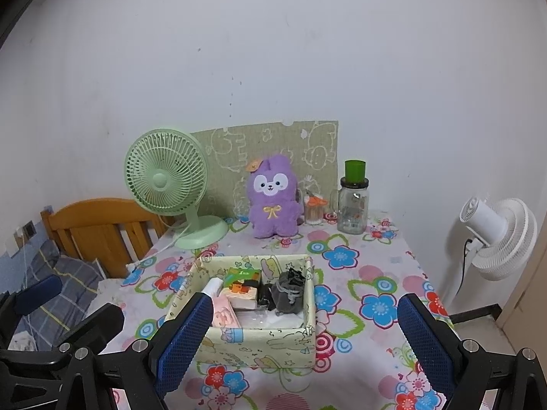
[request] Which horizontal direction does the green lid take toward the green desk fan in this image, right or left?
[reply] Left.
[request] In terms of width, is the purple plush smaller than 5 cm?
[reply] Nope.
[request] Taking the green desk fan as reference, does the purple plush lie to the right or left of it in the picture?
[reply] Right.
